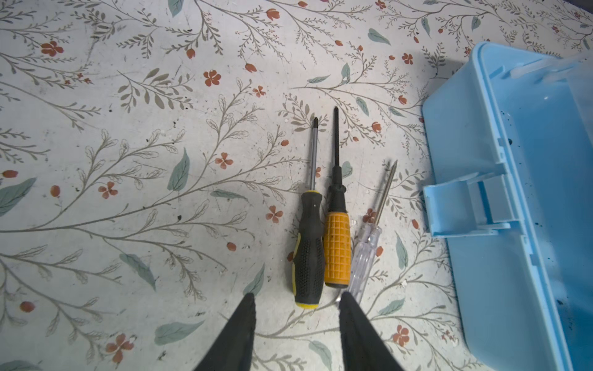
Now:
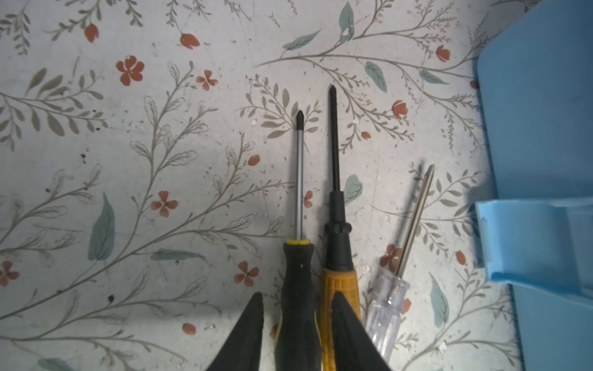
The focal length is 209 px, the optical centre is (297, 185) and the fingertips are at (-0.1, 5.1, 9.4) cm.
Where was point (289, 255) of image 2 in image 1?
[306, 200]
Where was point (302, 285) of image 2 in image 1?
[314, 216]
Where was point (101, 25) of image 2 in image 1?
[197, 50]
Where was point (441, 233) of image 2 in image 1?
[402, 206]
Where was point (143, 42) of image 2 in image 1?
[222, 63]
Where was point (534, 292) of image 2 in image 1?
[456, 238]
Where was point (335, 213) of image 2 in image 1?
[336, 178]
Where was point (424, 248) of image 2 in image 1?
[391, 214]
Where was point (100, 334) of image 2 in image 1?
[168, 241]
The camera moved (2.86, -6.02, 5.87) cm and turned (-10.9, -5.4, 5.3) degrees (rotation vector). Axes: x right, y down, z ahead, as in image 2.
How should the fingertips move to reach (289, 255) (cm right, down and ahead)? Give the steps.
In image 1: (306, 200)
Lens distortion: small
Without the rotation = (306, 200) rotated by (10.9, 5.4, -5.3) degrees = (326, 158)
Parallax in y = 158 - 255 = -97 px
Pixels from centre = 158 - 185 = -27 px
Depth = (focal length × move down - pixels from centre × move ahead) / parallax = (209 × (-6.02) - (-27) × 5.87) / (-97) = (-1258.18 - (-158.49)) / (-97) = -1099.69 / (-97) = 11.3 cm
Right of the camera ≈ -0.4 cm
Down from the camera ≈ 3.6 cm
Offset = (right, down, depth) - fingertips = (-0.4, 3.6, 11.3) - (-0.1, 5.1, 9.4) = (-0.3, -1.5, 1.9) cm
Between the fingers? no
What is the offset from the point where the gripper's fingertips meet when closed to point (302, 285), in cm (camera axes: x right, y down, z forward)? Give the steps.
In image 1: (314, 216)
Lens distortion: small
Without the rotation = (314, 216) rotated by (10.9, 5.4, -5.3) degrees = (335, 174)
Parallax in y = 174 - 285 = -111 px
Pixels from centre = 174 - 185 = -11 px
Depth = (focal length × move down - pixels from centre × move ahead) / parallax = (209 × (-6.02) - (-11) × 5.87) / (-111) = (-1258.18 - (-64.57)) / (-111) = -1193.61 / (-111) = 10.8 cm
Right of the camera ≈ 0.3 cm
Down from the camera ≈ 4.8 cm
Offset = (right, down, depth) - fingertips = (0.3, 4.8, 10.8) - (-0.1, 5.1, 9.4) = (0.4, -0.3, 1.4) cm
Between the fingers? maybe
